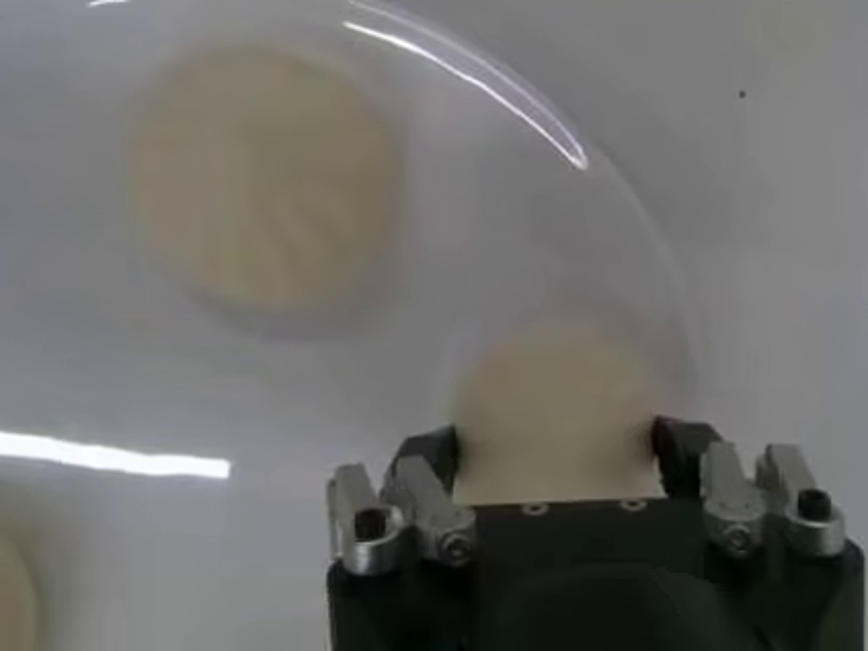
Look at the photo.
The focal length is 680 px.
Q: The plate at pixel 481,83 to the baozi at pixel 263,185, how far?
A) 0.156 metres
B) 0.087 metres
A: B
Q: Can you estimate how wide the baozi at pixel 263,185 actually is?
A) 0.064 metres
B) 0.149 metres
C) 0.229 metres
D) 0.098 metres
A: D
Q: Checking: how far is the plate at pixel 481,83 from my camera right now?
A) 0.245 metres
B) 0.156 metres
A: A
